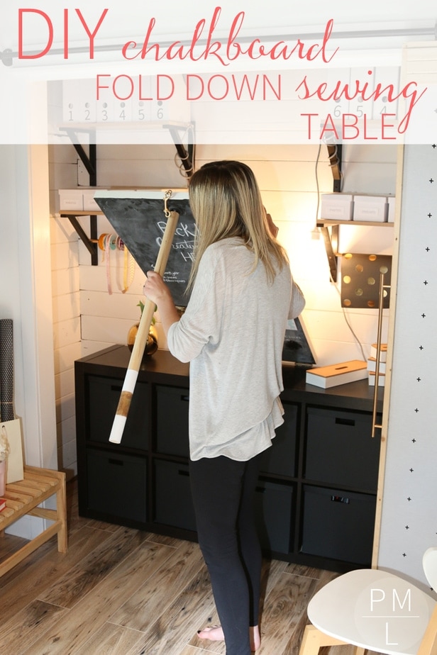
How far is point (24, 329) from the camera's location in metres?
2.74

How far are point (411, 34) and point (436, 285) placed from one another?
2.29 feet

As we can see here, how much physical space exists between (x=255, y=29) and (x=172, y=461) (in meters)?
1.69

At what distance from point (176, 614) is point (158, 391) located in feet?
2.85

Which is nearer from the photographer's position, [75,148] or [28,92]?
[28,92]

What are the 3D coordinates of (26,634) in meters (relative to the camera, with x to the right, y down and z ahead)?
(-0.64, 1.02, 2.29)

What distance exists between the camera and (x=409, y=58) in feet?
6.17

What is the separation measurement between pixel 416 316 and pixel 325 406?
69cm

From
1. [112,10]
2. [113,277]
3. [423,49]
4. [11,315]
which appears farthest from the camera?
[113,277]

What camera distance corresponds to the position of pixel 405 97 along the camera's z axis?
6.34 ft

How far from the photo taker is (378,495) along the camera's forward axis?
2.17 meters

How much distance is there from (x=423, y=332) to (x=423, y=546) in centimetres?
68

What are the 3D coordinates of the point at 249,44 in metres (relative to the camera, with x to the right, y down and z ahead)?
(0.09, -0.87, 2.11)

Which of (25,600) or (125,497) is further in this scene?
(125,497)

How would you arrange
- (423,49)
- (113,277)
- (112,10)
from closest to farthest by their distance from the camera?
(423,49) < (112,10) < (113,277)

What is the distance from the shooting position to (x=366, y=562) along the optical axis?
2.66 m

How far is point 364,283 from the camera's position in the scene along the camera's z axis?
2781 mm

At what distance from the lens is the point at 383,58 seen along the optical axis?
6.57ft

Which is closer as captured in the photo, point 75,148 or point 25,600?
point 25,600

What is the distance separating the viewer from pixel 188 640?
2.29 m

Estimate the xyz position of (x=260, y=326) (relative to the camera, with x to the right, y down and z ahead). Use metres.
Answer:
(0.11, 0.00, 1.87)

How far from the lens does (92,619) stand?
7.81 feet

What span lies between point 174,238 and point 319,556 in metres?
1.37
